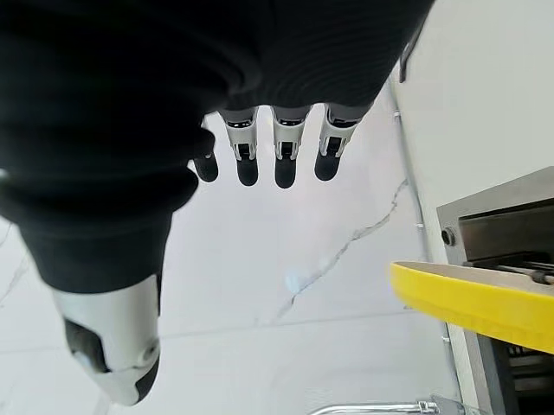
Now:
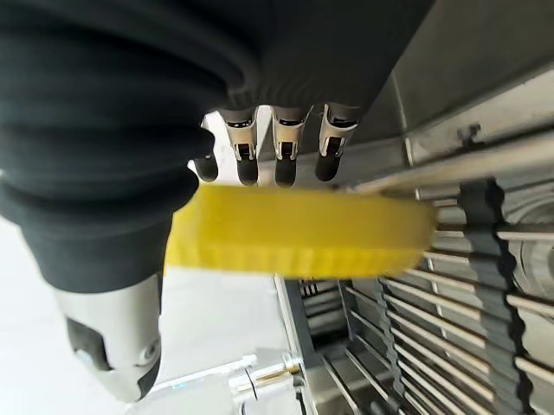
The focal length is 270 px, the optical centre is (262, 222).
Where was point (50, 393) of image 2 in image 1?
[228, 381]
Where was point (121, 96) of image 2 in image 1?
on the gripper
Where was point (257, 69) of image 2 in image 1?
on the gripper
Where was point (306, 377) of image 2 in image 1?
out of view
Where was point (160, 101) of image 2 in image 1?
on the gripper
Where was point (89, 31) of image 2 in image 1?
on the gripper
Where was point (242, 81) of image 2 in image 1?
on the gripper
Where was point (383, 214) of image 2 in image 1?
out of view
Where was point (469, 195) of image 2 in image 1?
out of view
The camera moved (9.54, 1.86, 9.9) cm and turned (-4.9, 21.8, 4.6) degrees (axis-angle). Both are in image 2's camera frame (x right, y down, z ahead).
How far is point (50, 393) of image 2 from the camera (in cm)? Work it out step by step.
Same point in image 1: (228, 381)
Lens distortion: small
With the camera's turn undone = (228, 381) rotated by (4.9, -21.8, -4.6) degrees = (131, 374)
Parallax in x = 131 - 50 = 81 px
Pixels from centre = 131 - 262 = -131 px
Depth = (focal length * move right - pixels from centre * move ahead) / parallax = (270 * 9.54 - (-131) * 9.9) / 81 = (2575.8 - (-1296.9)) / 81 = 3872.7 / 81 = 47.8 cm
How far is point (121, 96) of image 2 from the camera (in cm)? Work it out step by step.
Same point in image 1: it moves with the camera, so can't triangulate
Estimated depth ≈ 4.5 cm
